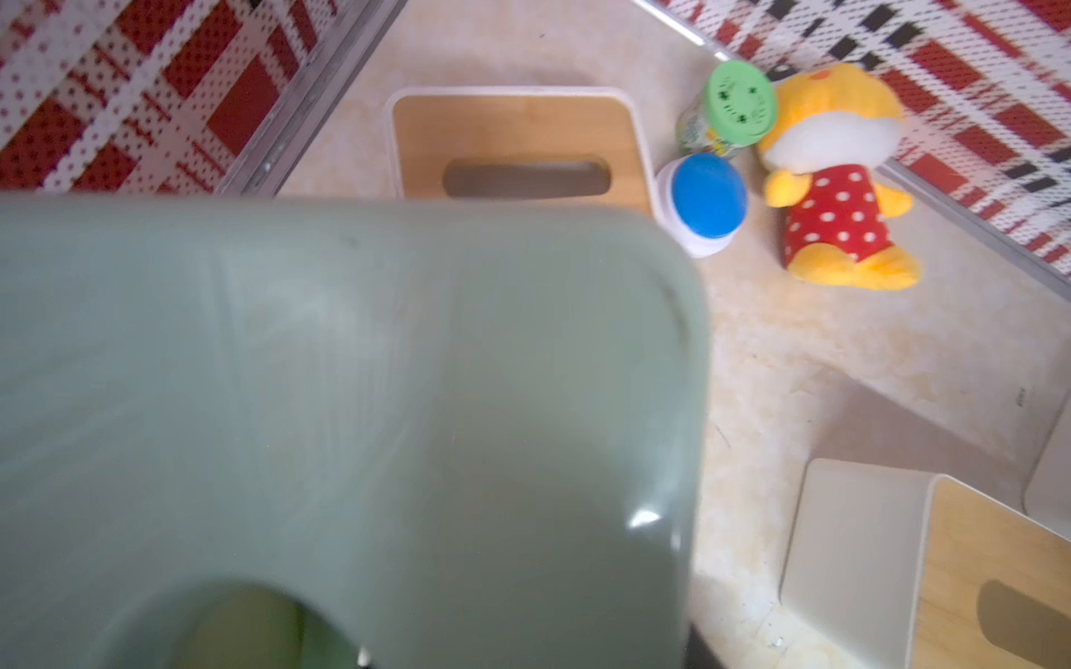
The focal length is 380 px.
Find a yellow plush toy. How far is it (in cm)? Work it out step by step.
Position in the image: (834, 135)
Edge pixels: (823, 69), (848, 285)
Span in pixels = √((848 - 823)² + (285 - 69)²) = 217 px
Real span ≈ 17.4 cm
Distance from the camera = focal length · real span / span in pixels = 380 · 17.4 / 217 = 30.5 cm
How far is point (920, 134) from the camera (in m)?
0.44
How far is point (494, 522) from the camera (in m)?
0.04
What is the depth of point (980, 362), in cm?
41.2
